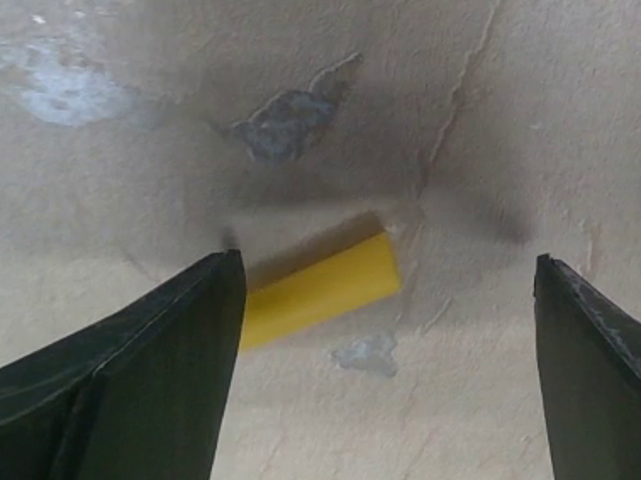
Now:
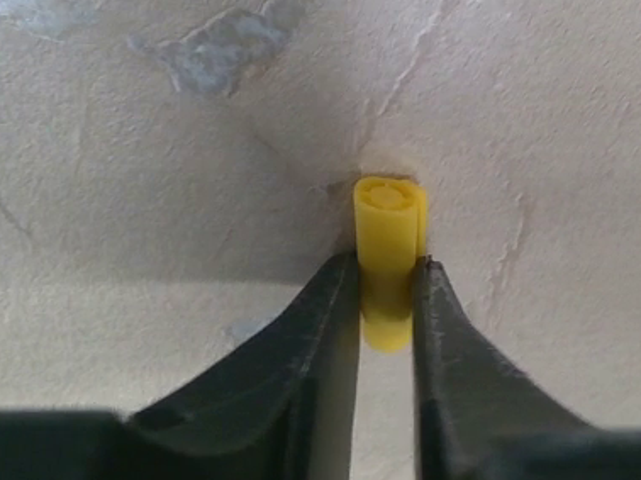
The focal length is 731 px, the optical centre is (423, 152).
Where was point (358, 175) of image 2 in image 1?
[422, 216]
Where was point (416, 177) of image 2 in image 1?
[475, 213]
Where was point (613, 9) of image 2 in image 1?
[637, 44]
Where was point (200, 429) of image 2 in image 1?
on the gripper
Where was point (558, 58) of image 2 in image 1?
[592, 95]
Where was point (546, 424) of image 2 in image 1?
on the gripper
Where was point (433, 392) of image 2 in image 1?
on the gripper
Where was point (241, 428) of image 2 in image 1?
on the gripper
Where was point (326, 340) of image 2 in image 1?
on the gripper
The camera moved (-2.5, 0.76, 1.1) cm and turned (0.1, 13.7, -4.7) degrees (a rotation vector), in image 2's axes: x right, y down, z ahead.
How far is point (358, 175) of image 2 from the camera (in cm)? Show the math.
Same point in image 1: (422, 216)
Lens distortion: small
With the camera's turn undone = (422, 216) rotated by (-0.1, -13.7, 4.7) degrees = (238, 212)
Parallax in x = 238 - 358 = -120 px
Pixels from centre = 238 - 423 = -185 px
Depth = (focal length * move right - pixels from centre * move ahead) / parallax = (731 * (-2.5) - (-185) * 1.1) / (-120) = (-1827.5 - (-203.5)) / (-120) = -1624 / (-120) = 13.5 cm
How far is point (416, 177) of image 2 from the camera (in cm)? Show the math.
Same point in image 1: (475, 213)
Lens distortion: small
With the camera's turn undone = (475, 213) rotated by (-0.1, -13.7, 4.7) degrees = (294, 212)
Parallax in x = 294 - 416 = -122 px
Pixels from centre = 294 - 423 = -129 px
Depth = (focal length * move right - pixels from centre * move ahead) / parallax = (731 * (-2.5) - (-129) * 1.1) / (-122) = (-1827.5 - (-141.9)) / (-122) = -1685.6 / (-122) = 13.8 cm
